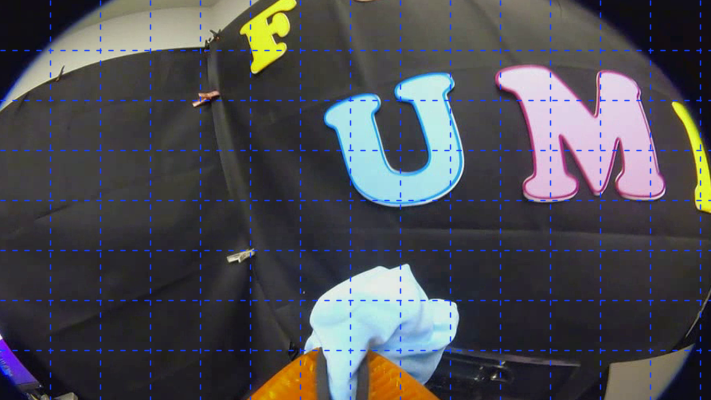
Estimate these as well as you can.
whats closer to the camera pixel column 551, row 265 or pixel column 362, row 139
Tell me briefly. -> Closer: pixel column 551, row 265
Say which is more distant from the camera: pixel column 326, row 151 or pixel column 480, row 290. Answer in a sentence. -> My answer is pixel column 326, row 151.
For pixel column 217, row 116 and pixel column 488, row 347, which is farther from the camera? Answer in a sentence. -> I think pixel column 217, row 116.
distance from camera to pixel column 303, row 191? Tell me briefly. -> 28.6in, roughly.
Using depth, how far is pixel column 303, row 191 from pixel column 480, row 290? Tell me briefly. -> Close to 21.7in.
